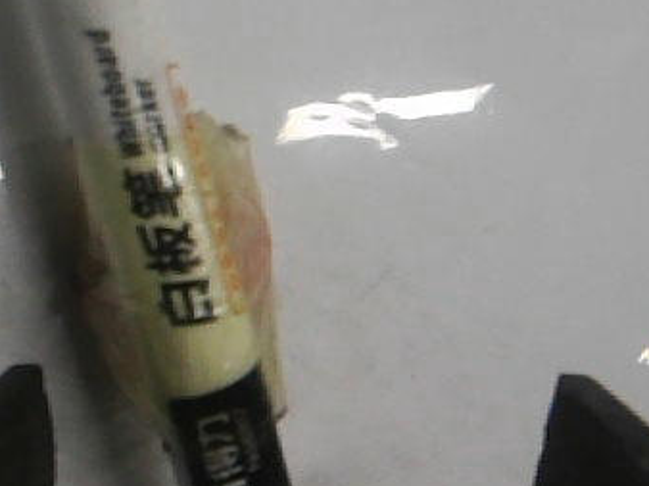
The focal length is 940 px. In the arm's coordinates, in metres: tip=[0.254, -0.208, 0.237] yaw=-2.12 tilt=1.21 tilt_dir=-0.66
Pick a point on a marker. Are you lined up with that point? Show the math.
Marker: at (150, 223)
Spot straight below the gripper: (283, 464)
Gap right in the image ≈ -0.025 m
Gap up in the image ≈ 0.013 m
Image right, in the arm's axes = (cos(yaw), sin(yaw)) = (cos(-2.12), sin(-2.12)) = (-0.522, -0.853)
Image up, in the arm's axes = (-sin(yaw), cos(yaw)) = (0.853, -0.522)
Move = gap right × image right + gap up × image up = -0.025 × (-0.522, -0.853) + 0.013 × (0.853, -0.522) = (0.024, 0.015) m
Target = tip + move = (0.254, -0.208) + (0.024, 0.015) = (0.278, -0.193) m
Distance to move = √(0.024² + 0.015²) = 0.028 m
Lined up (within 0.02 m)? 0.028 ≥ 0.02, so no
